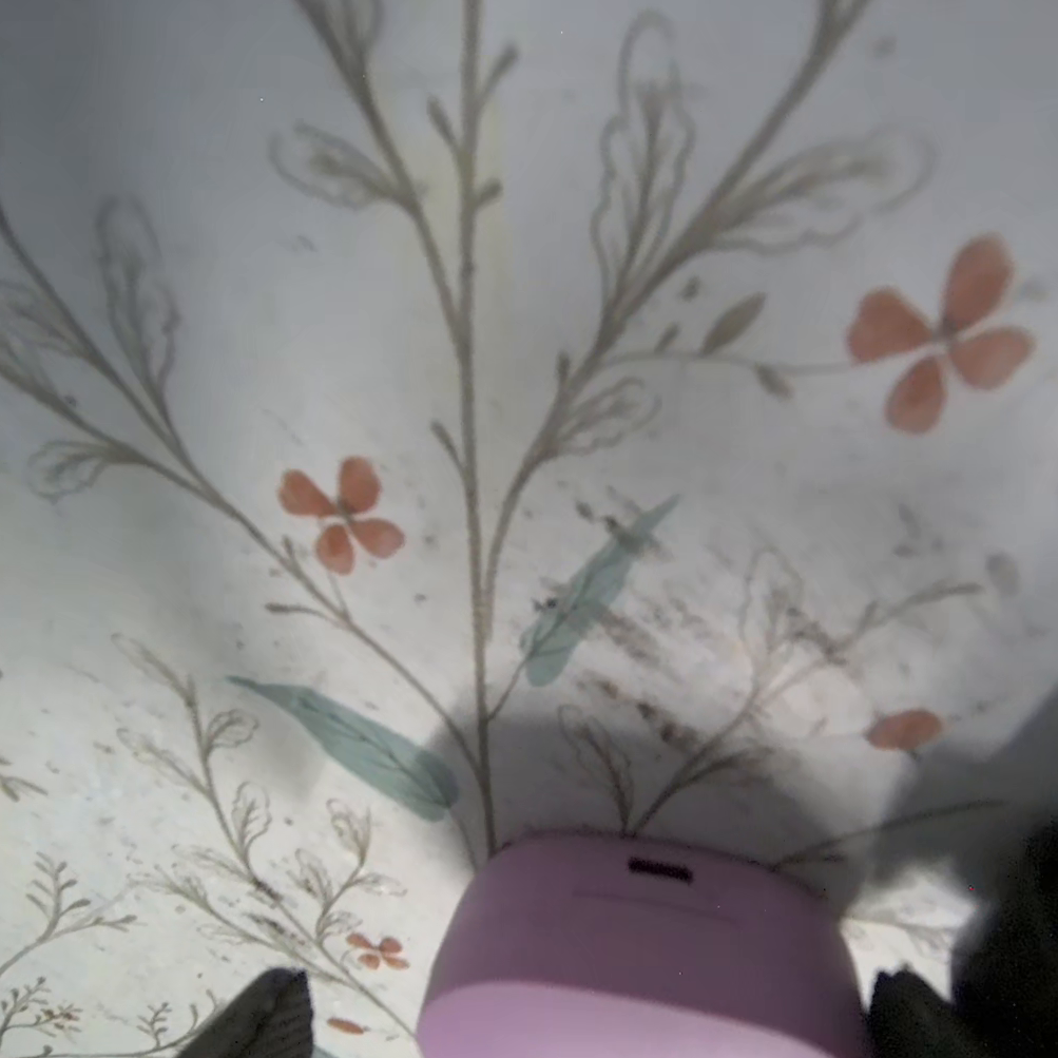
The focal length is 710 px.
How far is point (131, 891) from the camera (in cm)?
13.6
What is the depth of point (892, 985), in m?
0.089
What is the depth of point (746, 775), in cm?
9.3
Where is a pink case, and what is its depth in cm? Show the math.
Pixel: (648, 1041)
Edges: (434, 967), (867, 1037)
Size in the image = √((867 − 434)² + (1037 − 967)²) = 439 px
Actual size ≈ 5.4 cm
Distance from the camera = focal length × actual size ÷ size in the image = 710 × 5.4 ÷ 439 = 8.7 cm
